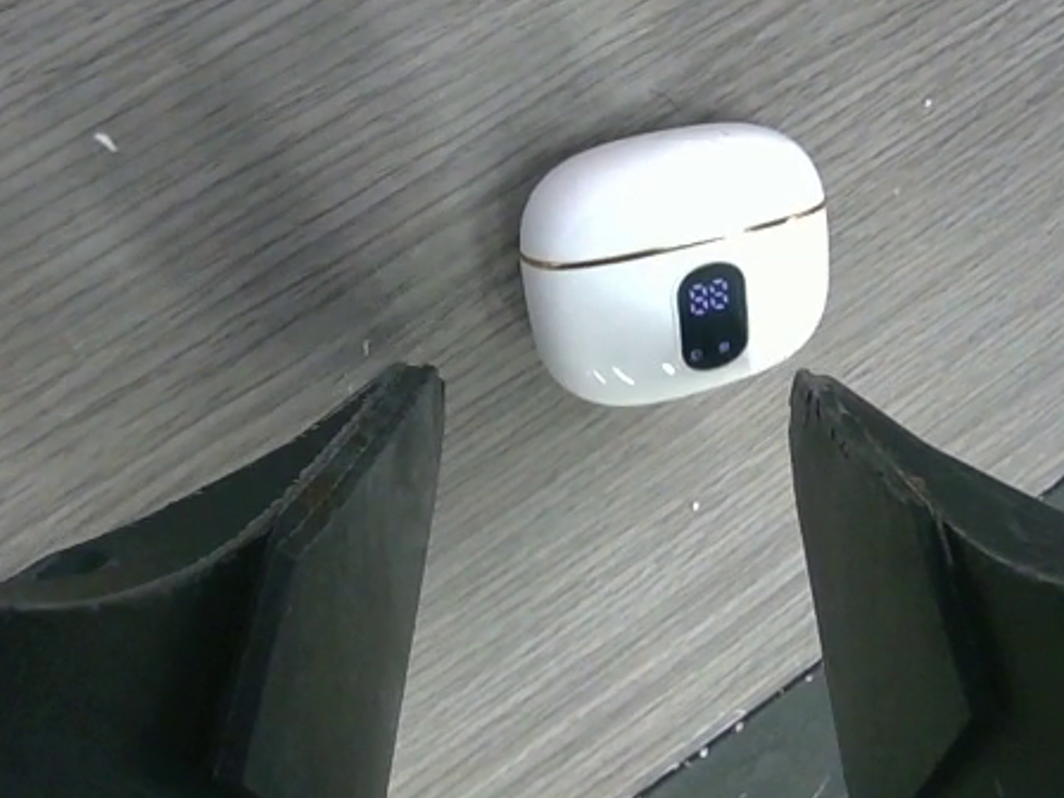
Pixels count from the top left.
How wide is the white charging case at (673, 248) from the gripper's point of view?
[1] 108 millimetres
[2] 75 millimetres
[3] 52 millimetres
3
